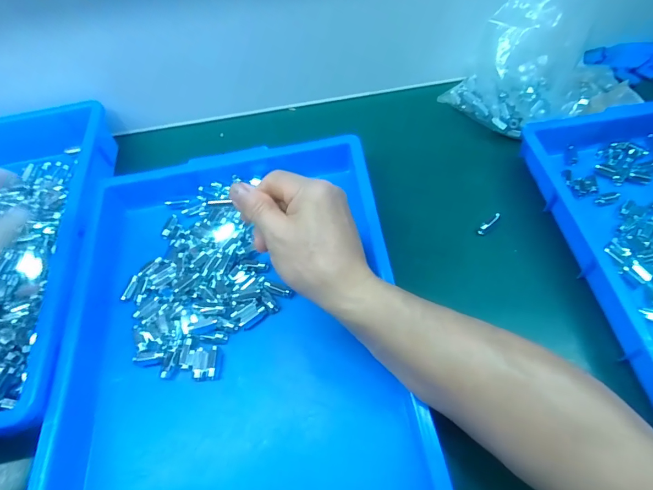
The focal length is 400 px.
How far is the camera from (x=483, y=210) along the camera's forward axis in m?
0.430

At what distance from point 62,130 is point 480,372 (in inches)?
21.07

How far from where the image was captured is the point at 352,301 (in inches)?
10.86

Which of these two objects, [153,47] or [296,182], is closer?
[296,182]

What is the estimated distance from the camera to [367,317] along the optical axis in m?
0.273

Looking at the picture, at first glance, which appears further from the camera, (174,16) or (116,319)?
(174,16)

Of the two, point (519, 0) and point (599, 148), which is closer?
point (519, 0)

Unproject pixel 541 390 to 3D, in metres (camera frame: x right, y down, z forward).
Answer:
(0.134, 0.090, 0.239)

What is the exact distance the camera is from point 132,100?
1.718 feet

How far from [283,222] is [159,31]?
31.6 cm

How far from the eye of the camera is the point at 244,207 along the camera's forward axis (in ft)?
1.046

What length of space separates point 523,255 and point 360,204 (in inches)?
6.83

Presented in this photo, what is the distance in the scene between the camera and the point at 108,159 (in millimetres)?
520

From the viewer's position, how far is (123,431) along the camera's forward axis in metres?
0.351

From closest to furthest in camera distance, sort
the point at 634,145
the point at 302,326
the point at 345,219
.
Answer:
the point at 345,219 → the point at 302,326 → the point at 634,145

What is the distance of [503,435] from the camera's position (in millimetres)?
248

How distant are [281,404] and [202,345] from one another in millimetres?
92

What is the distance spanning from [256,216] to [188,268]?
0.447 feet

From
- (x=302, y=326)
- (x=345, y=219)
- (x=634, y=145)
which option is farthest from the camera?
(x=634, y=145)

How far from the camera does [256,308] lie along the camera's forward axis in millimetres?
388

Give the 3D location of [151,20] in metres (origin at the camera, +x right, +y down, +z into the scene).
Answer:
(-0.189, -0.244, 0.456)

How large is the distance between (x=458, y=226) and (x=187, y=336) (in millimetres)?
295

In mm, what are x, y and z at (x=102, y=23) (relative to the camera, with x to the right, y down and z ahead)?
(-237, -236, 451)
